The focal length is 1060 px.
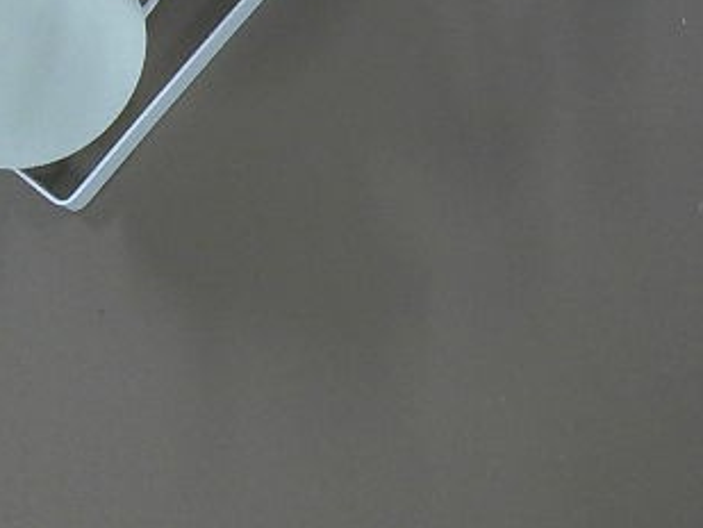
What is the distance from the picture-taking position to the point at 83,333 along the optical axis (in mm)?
410

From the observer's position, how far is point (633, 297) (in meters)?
0.40

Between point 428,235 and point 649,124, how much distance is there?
0.10m

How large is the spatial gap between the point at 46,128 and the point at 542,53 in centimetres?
19.1

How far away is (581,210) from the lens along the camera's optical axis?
1.313 feet

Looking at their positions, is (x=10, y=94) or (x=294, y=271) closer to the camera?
(x=10, y=94)

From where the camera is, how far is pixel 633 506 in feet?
1.27

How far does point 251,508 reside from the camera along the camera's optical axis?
0.40 m

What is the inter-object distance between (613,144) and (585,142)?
11 mm

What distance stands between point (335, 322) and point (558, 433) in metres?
0.09

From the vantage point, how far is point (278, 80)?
1.361 ft

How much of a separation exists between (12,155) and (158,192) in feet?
0.31

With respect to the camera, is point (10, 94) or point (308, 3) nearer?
point (10, 94)

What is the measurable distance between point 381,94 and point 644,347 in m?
0.14

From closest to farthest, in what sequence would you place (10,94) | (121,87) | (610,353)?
1. (10,94)
2. (121,87)
3. (610,353)

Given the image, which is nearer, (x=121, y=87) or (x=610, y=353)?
(x=121, y=87)

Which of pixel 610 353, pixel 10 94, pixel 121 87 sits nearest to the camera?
pixel 10 94

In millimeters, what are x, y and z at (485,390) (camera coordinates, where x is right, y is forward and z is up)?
(50, 396, -48)

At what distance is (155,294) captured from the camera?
41.0 cm

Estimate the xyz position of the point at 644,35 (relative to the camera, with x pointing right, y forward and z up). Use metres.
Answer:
(0.115, 0.405, 0.090)

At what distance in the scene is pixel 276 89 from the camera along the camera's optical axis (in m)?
0.41

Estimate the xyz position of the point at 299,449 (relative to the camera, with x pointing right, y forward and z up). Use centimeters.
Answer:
(-1.9, 39.9, -6.9)

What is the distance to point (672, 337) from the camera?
392 millimetres
